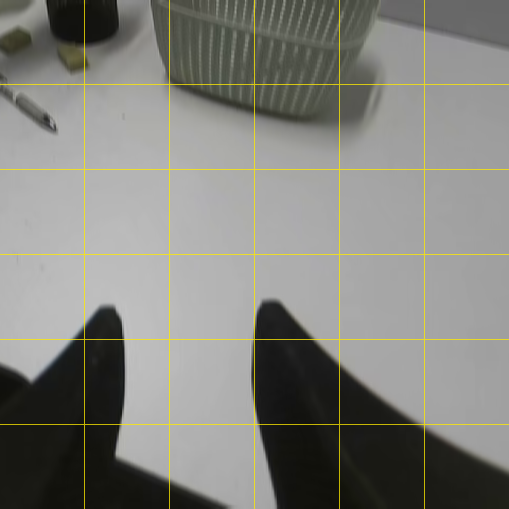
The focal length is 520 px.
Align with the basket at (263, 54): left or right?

right

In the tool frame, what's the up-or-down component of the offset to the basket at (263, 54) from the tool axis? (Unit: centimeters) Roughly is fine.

3 cm up

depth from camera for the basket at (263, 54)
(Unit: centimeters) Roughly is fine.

around 46 cm

